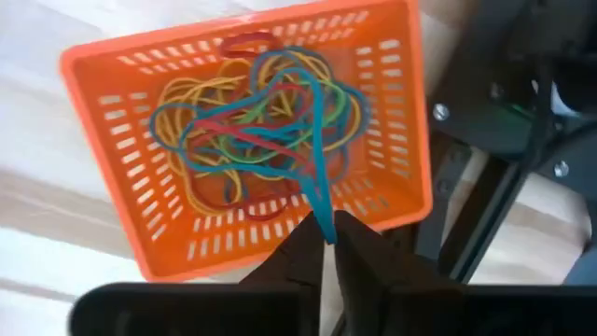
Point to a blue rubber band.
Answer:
[312,140]

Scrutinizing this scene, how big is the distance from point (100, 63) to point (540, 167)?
0.870ft

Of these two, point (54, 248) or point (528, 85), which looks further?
point (54, 248)

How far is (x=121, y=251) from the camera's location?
8.01 inches

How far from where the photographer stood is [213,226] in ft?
0.602

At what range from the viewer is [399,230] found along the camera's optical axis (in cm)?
19.5

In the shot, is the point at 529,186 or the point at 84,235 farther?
the point at 529,186

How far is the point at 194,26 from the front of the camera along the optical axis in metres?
0.122

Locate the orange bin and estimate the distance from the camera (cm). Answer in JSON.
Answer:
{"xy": [248, 140], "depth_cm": 17.0}

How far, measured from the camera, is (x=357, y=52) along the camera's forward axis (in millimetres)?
183

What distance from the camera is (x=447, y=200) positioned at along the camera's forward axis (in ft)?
0.638

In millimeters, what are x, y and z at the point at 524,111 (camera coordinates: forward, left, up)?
(189, -140, 37)

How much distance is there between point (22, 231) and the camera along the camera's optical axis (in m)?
0.190

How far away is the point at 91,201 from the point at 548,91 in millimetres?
270

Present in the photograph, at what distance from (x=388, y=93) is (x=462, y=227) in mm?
126

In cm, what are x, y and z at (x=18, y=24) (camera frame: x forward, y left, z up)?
(16.1, 15.0, 7.7)

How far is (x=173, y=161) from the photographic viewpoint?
18.2 centimetres

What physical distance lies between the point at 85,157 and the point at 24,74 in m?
0.053

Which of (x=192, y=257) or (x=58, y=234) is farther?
(x=58, y=234)
